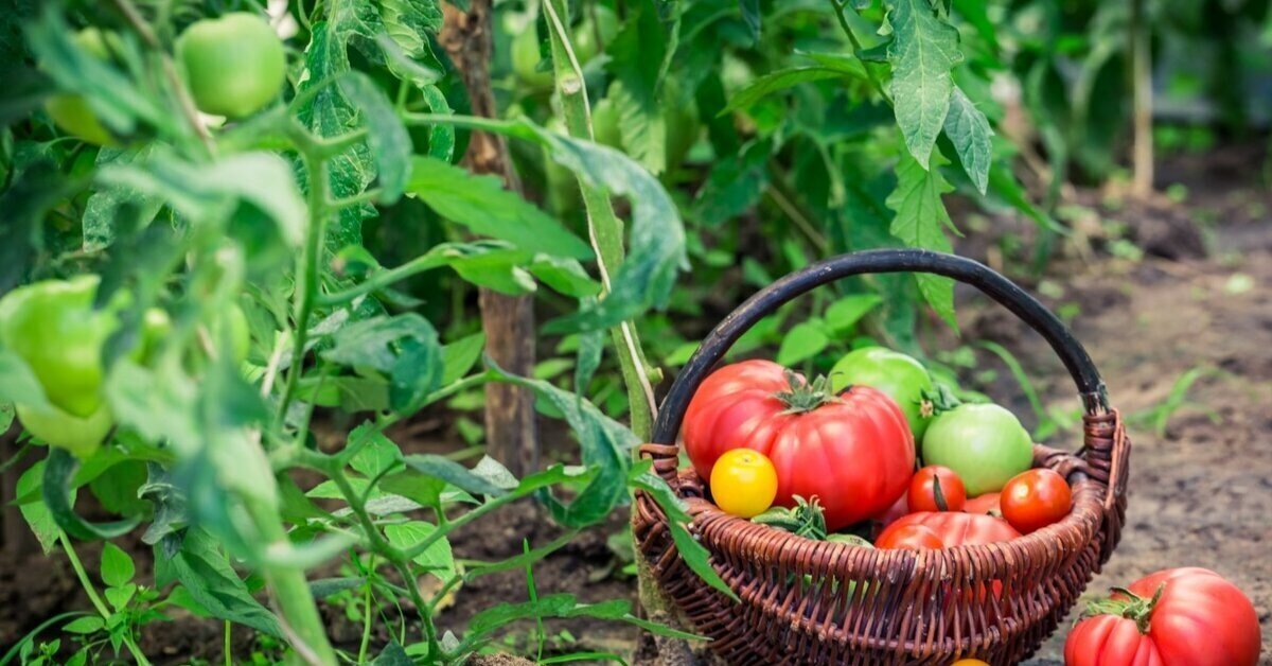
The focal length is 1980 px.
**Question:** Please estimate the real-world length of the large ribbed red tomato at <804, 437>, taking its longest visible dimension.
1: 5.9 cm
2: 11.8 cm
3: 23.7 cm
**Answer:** 2

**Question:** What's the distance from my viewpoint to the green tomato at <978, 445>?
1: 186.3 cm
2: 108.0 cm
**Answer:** 2

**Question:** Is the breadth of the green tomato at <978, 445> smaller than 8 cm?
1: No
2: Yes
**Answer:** 2

